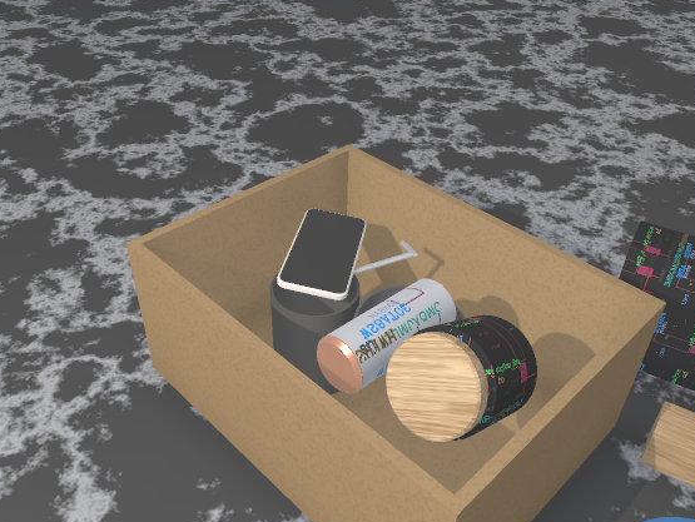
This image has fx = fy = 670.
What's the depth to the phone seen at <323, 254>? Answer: Its depth is about 0.704 m.
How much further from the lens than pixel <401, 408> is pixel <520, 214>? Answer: It's 0.499 m deeper.
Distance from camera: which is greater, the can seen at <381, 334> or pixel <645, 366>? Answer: I'd go with pixel <645, 366>.
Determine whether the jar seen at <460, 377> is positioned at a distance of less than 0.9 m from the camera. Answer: yes
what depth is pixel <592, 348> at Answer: I'd say 0.662 m.
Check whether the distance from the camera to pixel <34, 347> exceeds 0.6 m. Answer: yes
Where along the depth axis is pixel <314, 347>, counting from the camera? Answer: Approximately 0.671 m.
